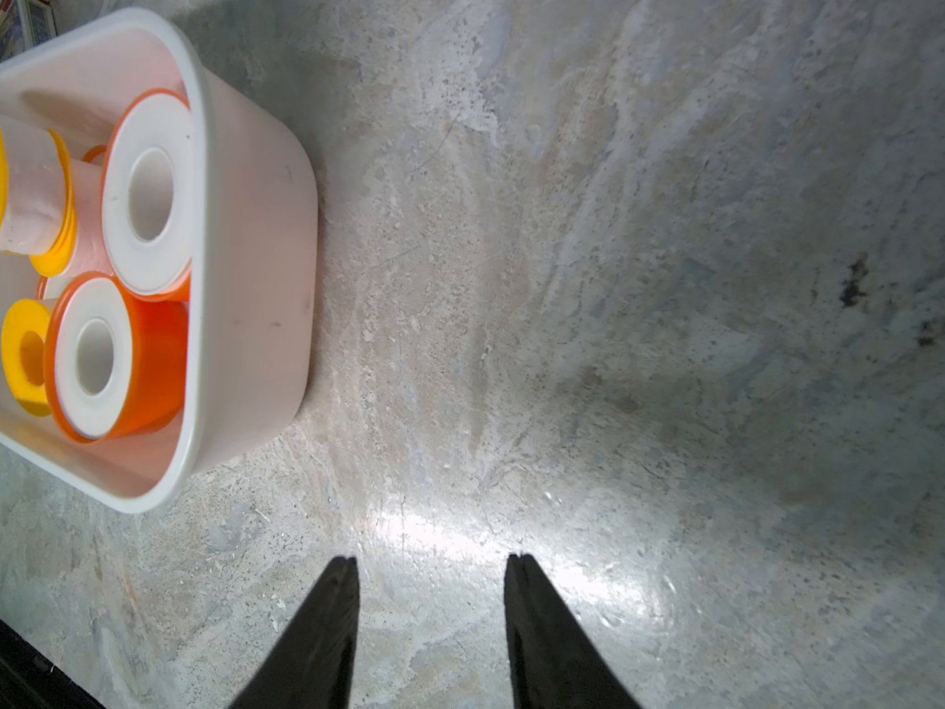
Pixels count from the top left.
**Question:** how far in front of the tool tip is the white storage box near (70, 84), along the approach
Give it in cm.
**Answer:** approximately 13.7 centimetres

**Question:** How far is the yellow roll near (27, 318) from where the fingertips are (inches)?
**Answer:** approximately 9.9 inches

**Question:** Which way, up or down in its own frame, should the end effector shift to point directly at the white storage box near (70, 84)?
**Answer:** up

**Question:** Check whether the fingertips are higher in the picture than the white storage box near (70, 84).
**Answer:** no

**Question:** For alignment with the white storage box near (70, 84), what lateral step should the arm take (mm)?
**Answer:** left: 154 millimetres

